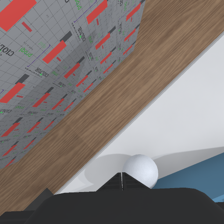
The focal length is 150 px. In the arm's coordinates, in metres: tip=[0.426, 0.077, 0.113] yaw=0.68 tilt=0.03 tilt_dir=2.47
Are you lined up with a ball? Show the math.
Ball: at (142, 169)
Spot straight below the gripper: (119, 152)
Offset right in the picture ≈ 0.022 m
Offset up in the picture ≈ -0.010 m
Picture right, in the arm's axes = (cos(yaw), sin(yaw)) = (cos(0.68), sin(0.68)) = (0.778, 0.629)
Picture up, in the arm's axes = (-sin(yaw), cos(yaw)) = (-0.629, 0.778)
Move = offset right × picture right + offset up × picture up = 0.022 × (0.778, 0.629) + (-0.010) × (-0.629, 0.778) = (0.023, 0.006) m
Target = tip + move = (0.426, 0.077) + (0.023, 0.006) = (0.449, 0.083) m
Distance to move = √(0.023² + 0.006²) = 0.024 m
Lined up (within 0.02 m)? 0.024 ≥ 0.02, so no
